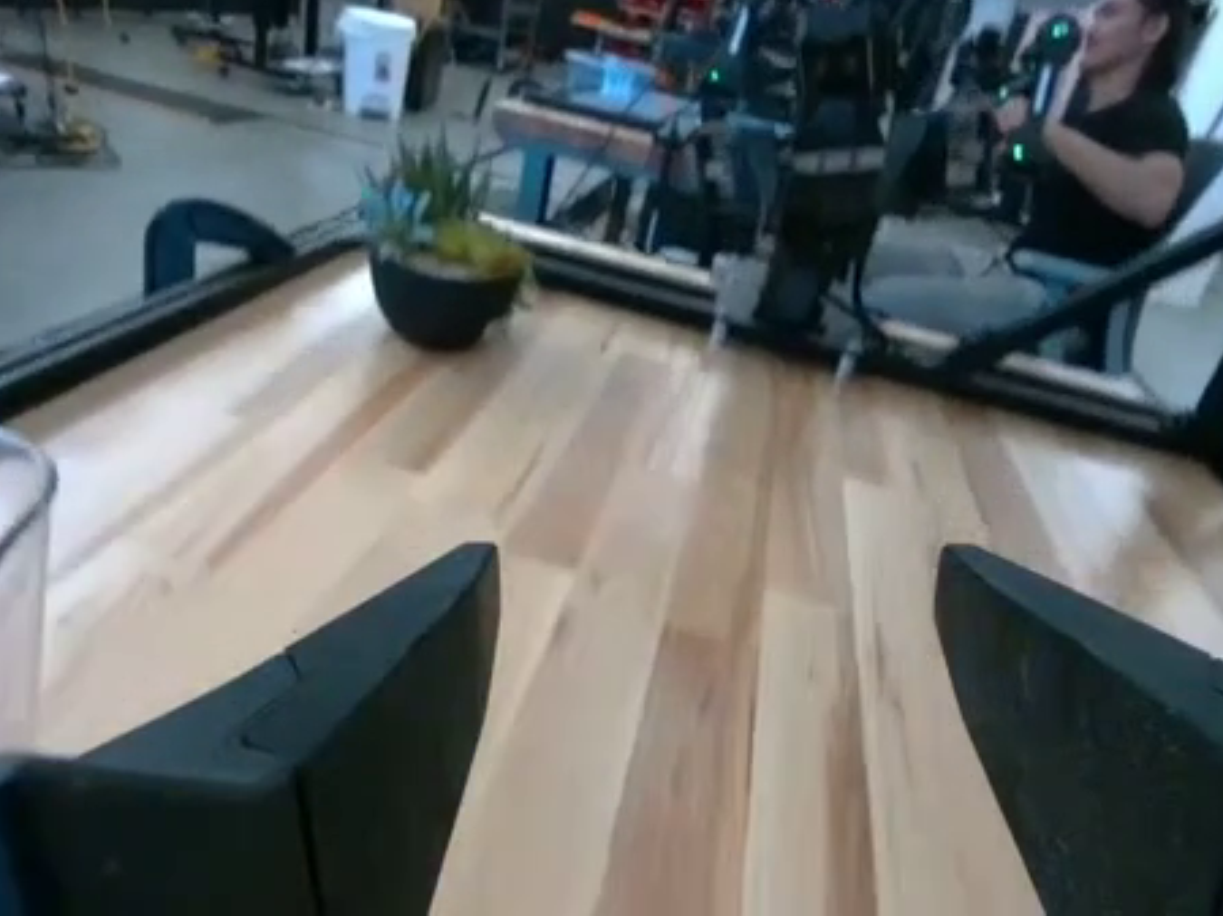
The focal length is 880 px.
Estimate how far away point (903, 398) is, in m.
0.713
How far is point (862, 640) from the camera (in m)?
0.408
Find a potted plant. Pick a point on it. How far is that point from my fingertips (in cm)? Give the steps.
Where the fingertips would meet: at (731, 588), depth: about 11.0 cm
Potted plant: at (447, 265), depth: about 55.6 cm
Ahead = object depth - fingertip depth = 55.6 - 11.0 = 44.6 cm
Right of the fingertips: about -13.8 cm
Down from the fingertips: about -12.7 cm
Total distance = sqrt(ahead^2 + right^2 + down^2) = sqrt(44.6^2 + (-13.8)^2 + (-12.7)^2) = 48.4 cm
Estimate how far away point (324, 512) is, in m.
0.404
